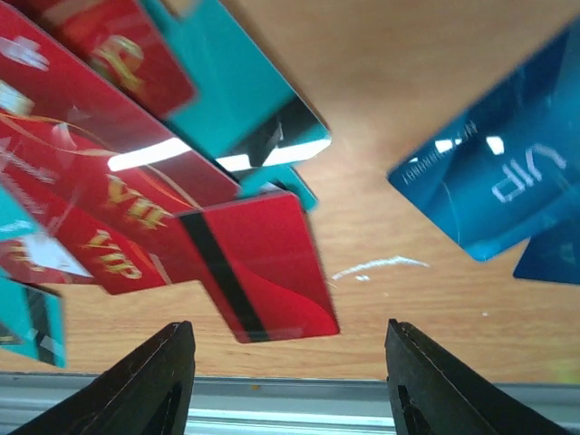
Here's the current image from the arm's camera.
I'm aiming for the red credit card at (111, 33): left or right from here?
left
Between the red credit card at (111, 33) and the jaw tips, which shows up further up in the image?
the red credit card at (111, 33)
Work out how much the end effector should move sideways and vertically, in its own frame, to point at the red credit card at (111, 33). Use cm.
5.1 left / 7.5 up
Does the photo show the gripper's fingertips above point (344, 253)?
no
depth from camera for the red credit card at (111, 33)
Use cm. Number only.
10.0
